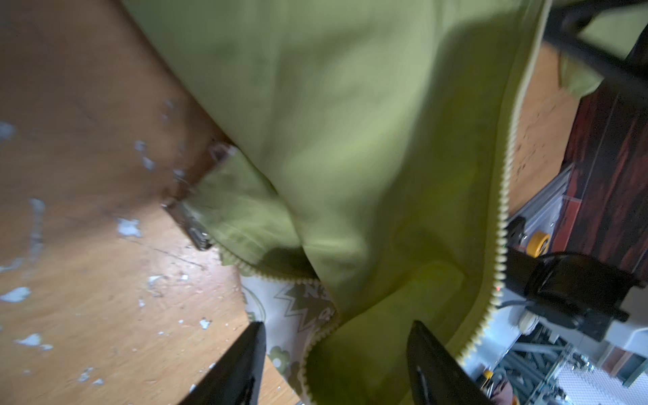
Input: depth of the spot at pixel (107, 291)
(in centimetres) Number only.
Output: 12.3
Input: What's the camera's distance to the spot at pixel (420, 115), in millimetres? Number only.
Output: 128
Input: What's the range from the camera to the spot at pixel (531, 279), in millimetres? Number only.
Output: 328
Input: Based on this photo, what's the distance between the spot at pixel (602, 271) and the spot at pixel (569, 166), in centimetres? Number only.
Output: 30.6
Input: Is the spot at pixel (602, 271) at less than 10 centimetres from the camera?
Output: No.
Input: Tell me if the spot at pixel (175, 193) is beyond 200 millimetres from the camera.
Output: No.
